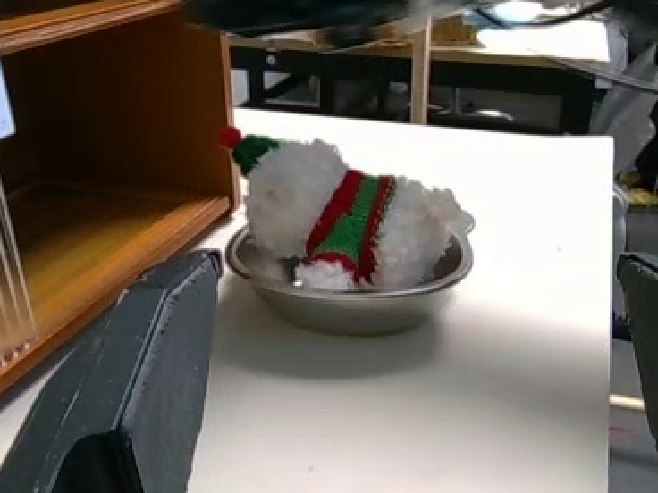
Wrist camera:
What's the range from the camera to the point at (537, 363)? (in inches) Maybe 15.0 in.
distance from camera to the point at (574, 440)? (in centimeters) The camera is 32.3 cm from the point at (574, 440).
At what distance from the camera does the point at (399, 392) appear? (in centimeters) Estimated at 36.6 cm.
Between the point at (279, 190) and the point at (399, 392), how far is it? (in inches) Somewhere around 5.2 in.
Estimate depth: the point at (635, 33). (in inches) About 14.5 in from the camera.
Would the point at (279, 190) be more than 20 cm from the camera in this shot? Yes.
